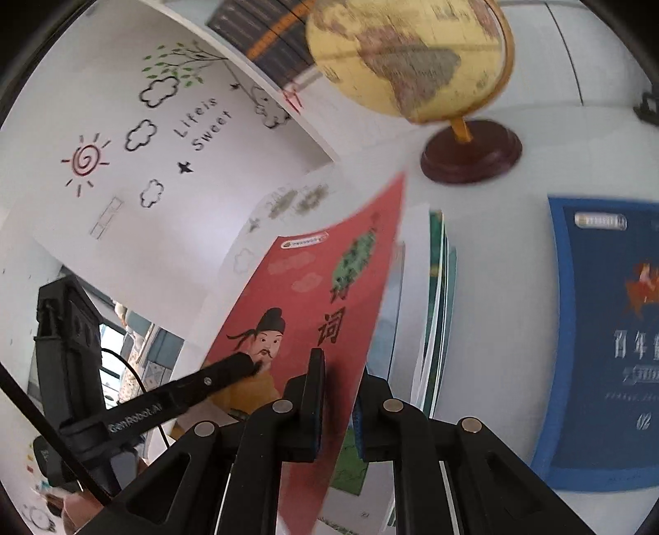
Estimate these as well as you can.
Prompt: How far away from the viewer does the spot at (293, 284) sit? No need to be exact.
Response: About 203 millimetres

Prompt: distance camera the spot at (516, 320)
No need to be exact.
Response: About 144 millimetres

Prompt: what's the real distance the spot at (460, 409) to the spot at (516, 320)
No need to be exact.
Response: About 73 millimetres

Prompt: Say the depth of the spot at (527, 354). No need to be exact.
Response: About 127 millimetres

